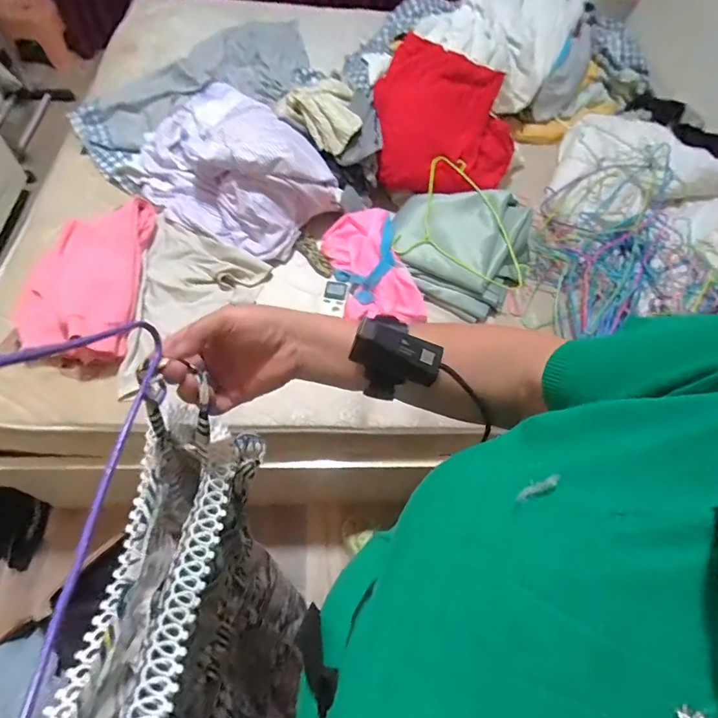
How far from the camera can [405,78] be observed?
126.5 centimetres

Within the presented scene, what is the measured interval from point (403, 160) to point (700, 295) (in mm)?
832

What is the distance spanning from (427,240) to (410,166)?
0.268 meters

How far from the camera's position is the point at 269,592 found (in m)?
0.676

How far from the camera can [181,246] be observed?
113.9 cm

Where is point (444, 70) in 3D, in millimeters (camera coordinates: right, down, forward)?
(231, -781, 1263)

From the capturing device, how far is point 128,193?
1.273 m

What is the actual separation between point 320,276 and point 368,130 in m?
0.398

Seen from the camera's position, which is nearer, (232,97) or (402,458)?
(402,458)

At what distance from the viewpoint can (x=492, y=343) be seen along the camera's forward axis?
396mm

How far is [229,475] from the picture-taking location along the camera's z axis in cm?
43.7

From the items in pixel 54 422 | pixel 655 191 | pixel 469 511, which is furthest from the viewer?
pixel 655 191

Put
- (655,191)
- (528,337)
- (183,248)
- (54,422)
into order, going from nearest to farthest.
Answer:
1. (528,337)
2. (54,422)
3. (183,248)
4. (655,191)

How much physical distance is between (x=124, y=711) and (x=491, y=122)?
4.670 ft

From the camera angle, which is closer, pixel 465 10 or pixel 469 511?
pixel 469 511

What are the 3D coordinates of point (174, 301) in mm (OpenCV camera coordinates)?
(-424, -133, 1069)

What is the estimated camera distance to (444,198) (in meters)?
1.220

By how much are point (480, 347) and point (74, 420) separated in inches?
34.23

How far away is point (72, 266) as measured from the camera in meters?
1.013

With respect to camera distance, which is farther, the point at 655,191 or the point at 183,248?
the point at 655,191

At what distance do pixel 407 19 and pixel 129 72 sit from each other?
1.043 m

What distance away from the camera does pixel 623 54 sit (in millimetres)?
1843

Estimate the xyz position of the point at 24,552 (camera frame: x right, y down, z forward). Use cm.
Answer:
(-90.2, 52.0, 125.5)
